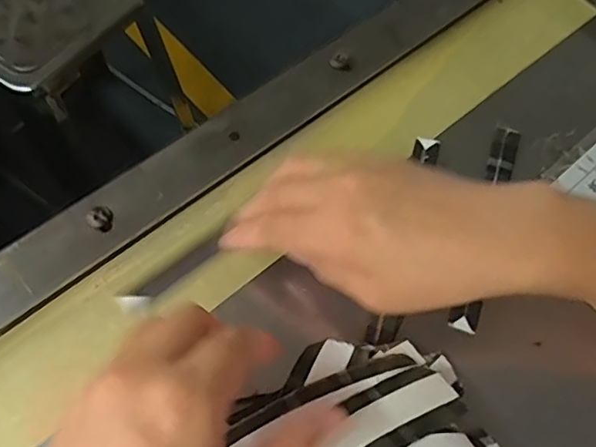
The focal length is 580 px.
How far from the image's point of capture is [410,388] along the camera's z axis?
276 mm

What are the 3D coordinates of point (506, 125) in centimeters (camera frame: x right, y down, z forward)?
(13.7, -6.5, 38.3)

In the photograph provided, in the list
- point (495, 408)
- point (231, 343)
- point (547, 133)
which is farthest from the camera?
point (547, 133)

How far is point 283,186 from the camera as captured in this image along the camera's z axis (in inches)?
11.73

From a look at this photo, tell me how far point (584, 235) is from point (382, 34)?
20.9cm

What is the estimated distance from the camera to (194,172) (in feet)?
1.133

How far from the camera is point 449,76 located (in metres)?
0.401

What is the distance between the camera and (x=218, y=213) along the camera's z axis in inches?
13.57

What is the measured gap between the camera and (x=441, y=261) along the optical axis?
0.262 meters

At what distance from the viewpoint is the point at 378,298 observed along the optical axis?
0.277 m

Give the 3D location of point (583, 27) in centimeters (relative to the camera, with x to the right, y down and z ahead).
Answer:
(20.9, -14.4, 42.5)

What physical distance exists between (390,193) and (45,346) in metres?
0.199

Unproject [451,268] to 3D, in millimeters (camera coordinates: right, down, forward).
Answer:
(69, 20, 262)

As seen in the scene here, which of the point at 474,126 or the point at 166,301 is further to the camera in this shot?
the point at 474,126

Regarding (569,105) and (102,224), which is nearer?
(102,224)

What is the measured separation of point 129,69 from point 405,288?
1197 mm

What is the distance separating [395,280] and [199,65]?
1254mm

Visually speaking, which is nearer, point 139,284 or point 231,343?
point 231,343

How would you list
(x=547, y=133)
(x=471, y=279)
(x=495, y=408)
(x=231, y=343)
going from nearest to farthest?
1. (x=231, y=343)
2. (x=471, y=279)
3. (x=495, y=408)
4. (x=547, y=133)

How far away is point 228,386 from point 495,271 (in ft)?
0.427

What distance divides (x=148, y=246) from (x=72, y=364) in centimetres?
7.6

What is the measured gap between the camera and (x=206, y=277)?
12.89 inches

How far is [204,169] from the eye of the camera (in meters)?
0.348
